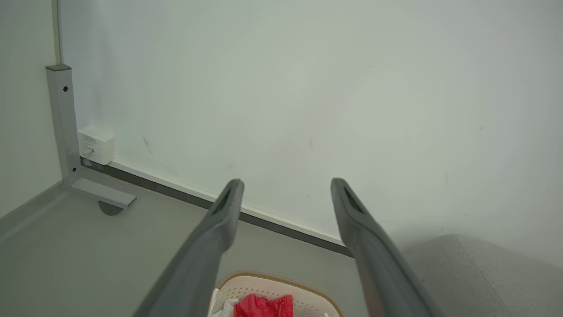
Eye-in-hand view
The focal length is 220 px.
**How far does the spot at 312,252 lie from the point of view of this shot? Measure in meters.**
0.778 m

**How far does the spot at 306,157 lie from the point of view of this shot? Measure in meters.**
0.644 m

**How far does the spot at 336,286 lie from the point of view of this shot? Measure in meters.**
0.695 m

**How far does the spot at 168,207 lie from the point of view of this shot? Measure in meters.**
0.711 m

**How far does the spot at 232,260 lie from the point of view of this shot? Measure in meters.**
0.638 m

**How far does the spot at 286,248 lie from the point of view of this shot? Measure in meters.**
0.753 m

